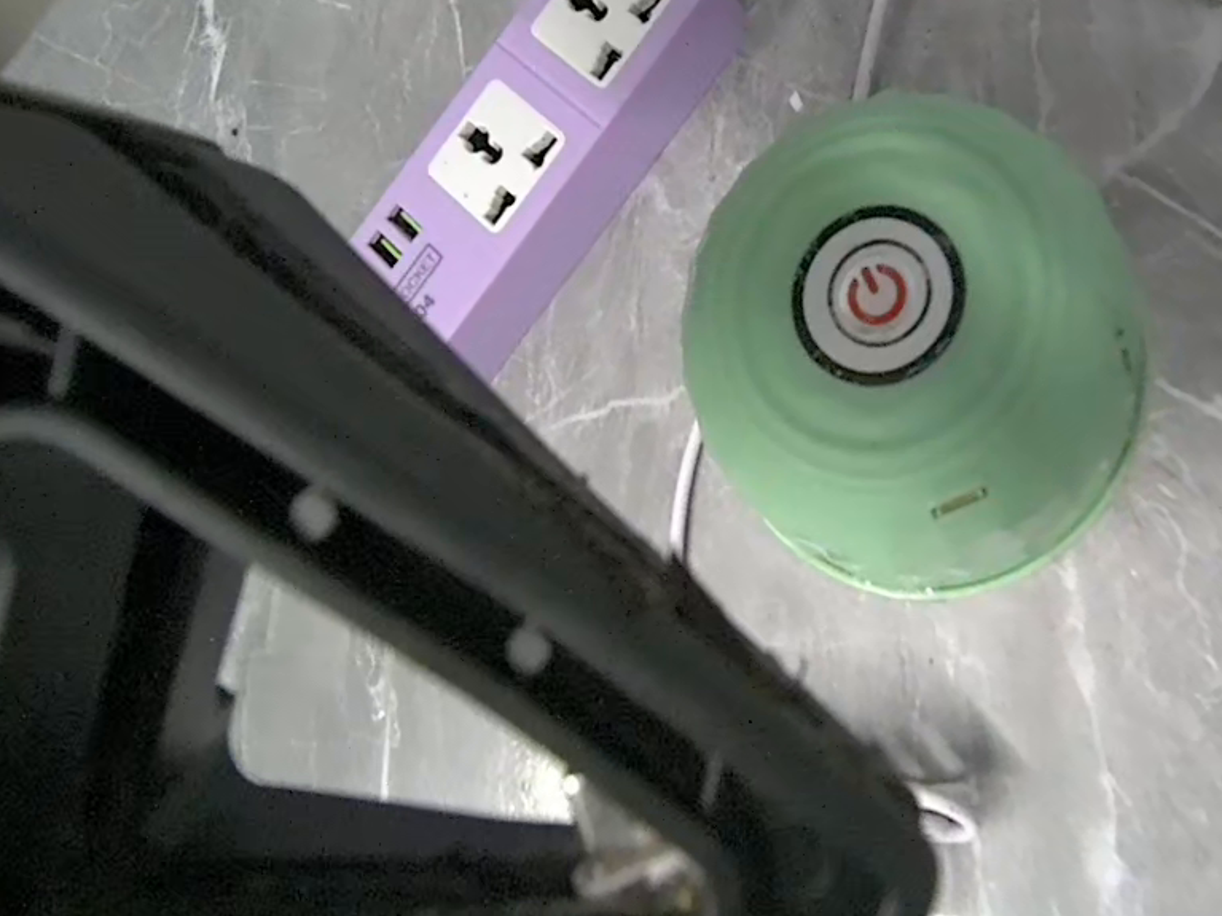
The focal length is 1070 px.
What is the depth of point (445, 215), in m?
0.32
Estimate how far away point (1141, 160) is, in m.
0.28
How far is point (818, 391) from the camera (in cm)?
18.3
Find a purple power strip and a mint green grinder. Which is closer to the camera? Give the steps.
Purple power strip: pixel (617, 48), depth ≈ 30.9 cm
Mint green grinder: pixel (915, 300), depth ≈ 18.0 cm
Comparison: 18.0 < 30.9
Answer: mint green grinder
